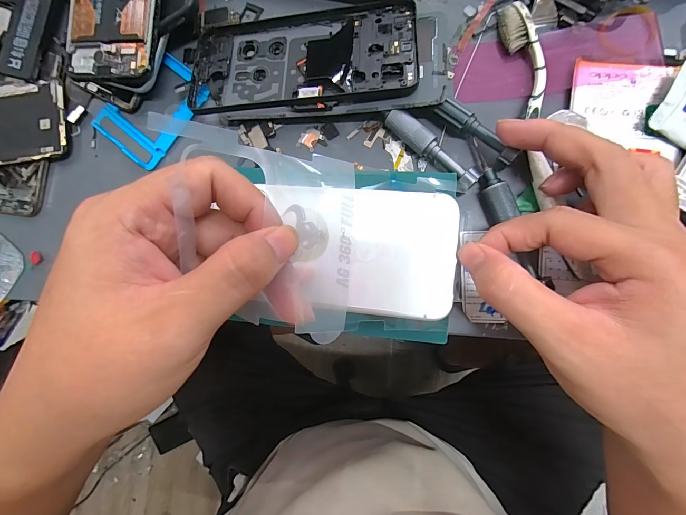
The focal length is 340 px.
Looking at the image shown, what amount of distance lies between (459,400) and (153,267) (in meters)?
0.46

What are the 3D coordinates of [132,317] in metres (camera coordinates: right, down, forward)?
(-0.076, 0.021, 0.119)

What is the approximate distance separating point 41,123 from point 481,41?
13.56 inches

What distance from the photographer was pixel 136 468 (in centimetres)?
101.0

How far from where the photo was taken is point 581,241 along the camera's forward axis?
16.4 centimetres

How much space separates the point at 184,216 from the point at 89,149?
0.696 feet

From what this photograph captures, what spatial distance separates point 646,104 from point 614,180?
0.09 m

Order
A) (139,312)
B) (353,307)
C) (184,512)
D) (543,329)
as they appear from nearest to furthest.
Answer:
(139,312) < (543,329) < (353,307) < (184,512)

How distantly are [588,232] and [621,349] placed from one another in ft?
0.17

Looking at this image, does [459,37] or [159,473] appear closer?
[459,37]

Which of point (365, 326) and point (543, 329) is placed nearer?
point (543, 329)

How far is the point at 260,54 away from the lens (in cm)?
25.2

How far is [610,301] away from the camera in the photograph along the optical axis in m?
0.15

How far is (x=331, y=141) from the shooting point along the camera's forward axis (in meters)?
0.25

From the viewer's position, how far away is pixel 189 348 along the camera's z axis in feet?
0.41

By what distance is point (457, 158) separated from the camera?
0.767 feet

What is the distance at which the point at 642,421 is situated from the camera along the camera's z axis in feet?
0.50

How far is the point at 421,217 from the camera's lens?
203mm

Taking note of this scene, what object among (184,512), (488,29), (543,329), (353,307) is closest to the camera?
(543,329)

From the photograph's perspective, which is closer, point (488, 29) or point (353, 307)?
point (353, 307)

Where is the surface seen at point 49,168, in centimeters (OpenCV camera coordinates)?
(-25.0, -7.6, 27.6)

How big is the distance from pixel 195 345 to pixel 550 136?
0.20m

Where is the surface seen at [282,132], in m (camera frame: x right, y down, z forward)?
(-0.046, -0.094, 0.251)
